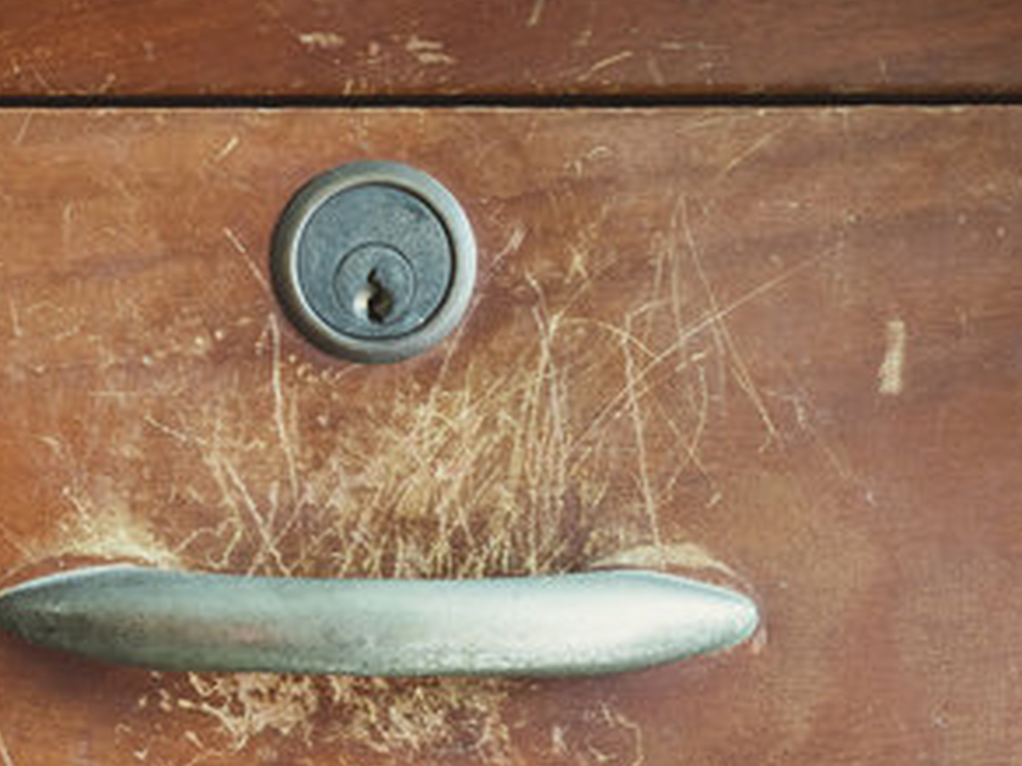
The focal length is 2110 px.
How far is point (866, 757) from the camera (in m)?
0.315
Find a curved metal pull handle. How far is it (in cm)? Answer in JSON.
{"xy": [379, 624], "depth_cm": 29.5}
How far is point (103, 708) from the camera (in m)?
0.315
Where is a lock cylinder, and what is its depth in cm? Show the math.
Position in the image: (376, 260)
Edge pixels: (278, 229), (470, 295)
Size in the image = sqrt((470 - 278)^2 + (295 - 229)^2) = 203 px
True size ≈ 3.0 cm
Depth = focal length * true size / size in the image = 2110 * 3.0 / 203 = 31.2 cm
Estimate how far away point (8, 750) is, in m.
0.315
